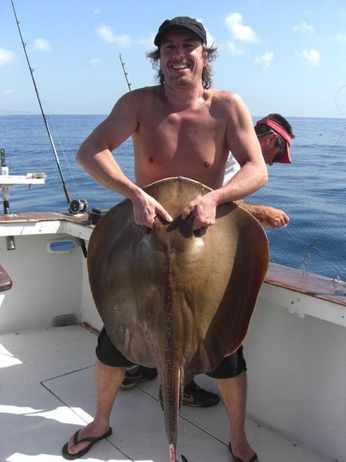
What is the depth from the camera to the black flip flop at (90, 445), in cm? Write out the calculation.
Opposite edges: (66, 459), (110, 427)
Actual span parallel to the image plane ≈ 25.3 cm
Span in the image = √((110 - 66)² + (459 - 427)²) = 54 px
Focal length ≈ 510 px
Depth = focal length × actual span / span in the image = 510 × 25.3 / 54 = 238.9 cm
